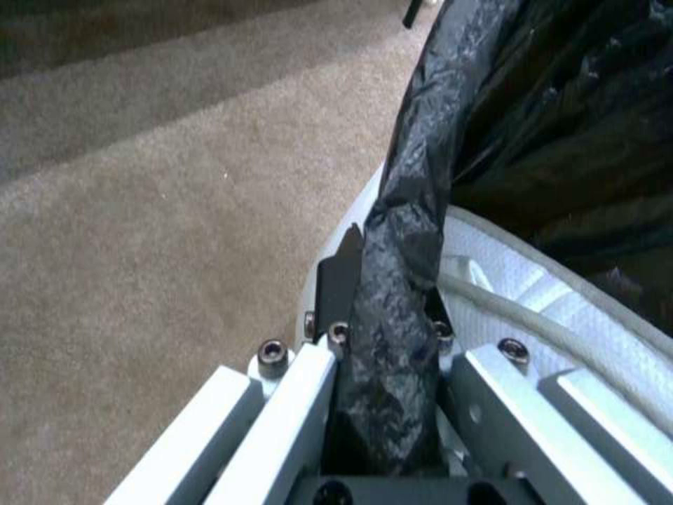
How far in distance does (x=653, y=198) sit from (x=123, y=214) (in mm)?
522

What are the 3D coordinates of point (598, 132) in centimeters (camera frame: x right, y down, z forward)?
(13.6, -4.6, 17.6)

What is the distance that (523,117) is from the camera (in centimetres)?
17.7

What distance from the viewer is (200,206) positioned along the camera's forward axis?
0.495m

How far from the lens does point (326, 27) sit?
74.3cm

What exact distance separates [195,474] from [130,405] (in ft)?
1.256

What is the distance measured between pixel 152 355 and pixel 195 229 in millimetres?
140

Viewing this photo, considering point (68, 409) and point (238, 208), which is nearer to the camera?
point (68, 409)

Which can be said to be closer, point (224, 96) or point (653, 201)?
point (653, 201)

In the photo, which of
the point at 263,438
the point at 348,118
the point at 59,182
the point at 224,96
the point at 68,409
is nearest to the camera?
the point at 263,438

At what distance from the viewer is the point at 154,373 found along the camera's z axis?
0.398 metres

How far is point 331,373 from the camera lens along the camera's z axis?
90 mm

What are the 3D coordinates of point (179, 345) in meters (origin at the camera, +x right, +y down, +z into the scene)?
(-0.189, 0.088, 0.418)

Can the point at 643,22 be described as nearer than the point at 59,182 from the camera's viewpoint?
Yes

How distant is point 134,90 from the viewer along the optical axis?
0.525m

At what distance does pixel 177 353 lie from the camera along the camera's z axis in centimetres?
41.4

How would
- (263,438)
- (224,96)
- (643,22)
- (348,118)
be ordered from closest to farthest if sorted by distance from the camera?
(263,438) < (643,22) < (224,96) < (348,118)

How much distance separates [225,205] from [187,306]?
0.424ft

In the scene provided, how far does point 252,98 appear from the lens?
0.604m

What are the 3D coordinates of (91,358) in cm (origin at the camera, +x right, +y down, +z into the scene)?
(-27.2, 9.2, 38.1)

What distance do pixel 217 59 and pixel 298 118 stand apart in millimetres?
160

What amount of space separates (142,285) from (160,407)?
0.386ft

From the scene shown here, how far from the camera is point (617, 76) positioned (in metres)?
0.167
